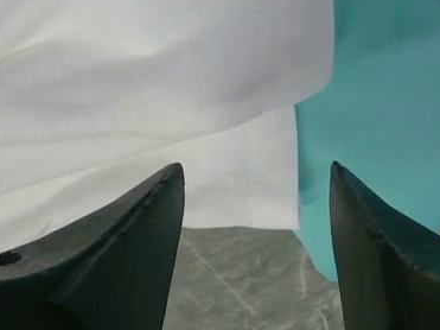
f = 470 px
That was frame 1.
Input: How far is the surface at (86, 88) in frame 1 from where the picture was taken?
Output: 8.5 in.
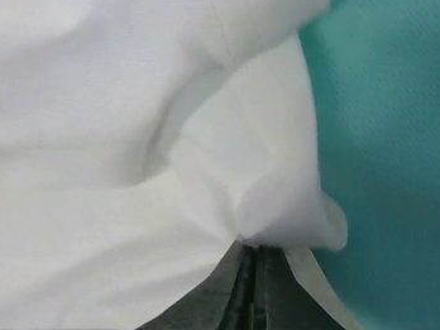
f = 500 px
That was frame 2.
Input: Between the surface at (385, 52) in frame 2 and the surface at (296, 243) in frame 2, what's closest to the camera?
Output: The surface at (385, 52) in frame 2.
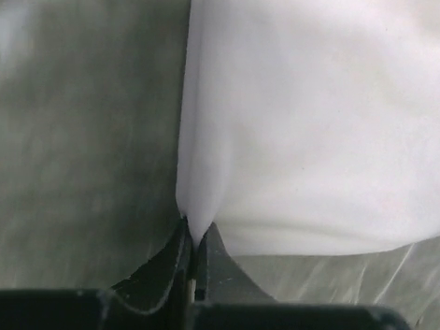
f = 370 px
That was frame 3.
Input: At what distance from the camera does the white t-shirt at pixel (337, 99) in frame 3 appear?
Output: 6.3 in.
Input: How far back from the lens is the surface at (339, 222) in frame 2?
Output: 5.2 in.
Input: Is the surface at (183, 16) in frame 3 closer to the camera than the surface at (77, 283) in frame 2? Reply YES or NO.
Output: YES.
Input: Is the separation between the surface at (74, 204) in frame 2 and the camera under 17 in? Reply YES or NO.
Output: YES.
